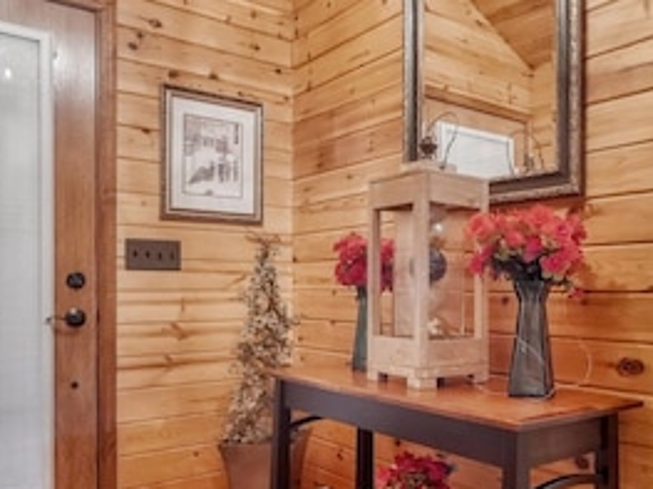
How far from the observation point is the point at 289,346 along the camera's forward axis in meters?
3.02

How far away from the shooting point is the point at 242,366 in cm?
296

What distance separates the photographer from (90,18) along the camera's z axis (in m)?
2.90

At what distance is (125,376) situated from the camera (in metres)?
2.84

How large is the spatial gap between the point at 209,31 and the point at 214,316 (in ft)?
3.98

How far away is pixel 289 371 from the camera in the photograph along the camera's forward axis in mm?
2290

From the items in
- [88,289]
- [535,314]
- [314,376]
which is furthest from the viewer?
[88,289]

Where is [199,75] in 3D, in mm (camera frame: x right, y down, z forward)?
(-496, -697, 3092)

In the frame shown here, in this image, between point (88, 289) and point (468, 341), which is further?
point (88, 289)

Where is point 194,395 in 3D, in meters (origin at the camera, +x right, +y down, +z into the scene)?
(-0.52, 0.64, 2.98)

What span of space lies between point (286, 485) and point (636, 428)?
3.86 feet

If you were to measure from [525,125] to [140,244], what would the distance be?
1624mm

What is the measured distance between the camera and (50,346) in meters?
2.71

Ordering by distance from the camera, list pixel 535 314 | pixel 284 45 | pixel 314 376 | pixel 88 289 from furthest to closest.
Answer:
pixel 284 45 > pixel 88 289 > pixel 314 376 > pixel 535 314

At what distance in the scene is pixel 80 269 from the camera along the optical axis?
278 centimetres

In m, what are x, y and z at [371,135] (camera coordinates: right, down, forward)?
(0.19, -0.42, 2.72)

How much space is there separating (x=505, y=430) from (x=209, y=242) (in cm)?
190

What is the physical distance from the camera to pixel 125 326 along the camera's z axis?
285 cm

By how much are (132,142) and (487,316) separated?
1.62 meters

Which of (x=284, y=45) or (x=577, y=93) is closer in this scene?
(x=577, y=93)

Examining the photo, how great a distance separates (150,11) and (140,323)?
1.25 m

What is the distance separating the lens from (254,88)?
322cm
